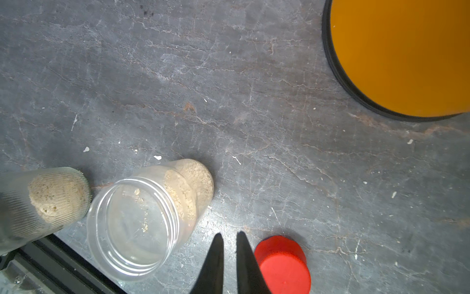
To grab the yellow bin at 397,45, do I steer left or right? right
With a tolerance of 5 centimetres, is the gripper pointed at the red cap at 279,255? no
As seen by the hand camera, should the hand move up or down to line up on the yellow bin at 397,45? up
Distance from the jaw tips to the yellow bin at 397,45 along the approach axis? ~16.5 centimetres
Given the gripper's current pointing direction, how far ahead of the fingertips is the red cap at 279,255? ~5.9 centimetres
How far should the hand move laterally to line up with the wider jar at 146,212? left by 6.2 centimetres
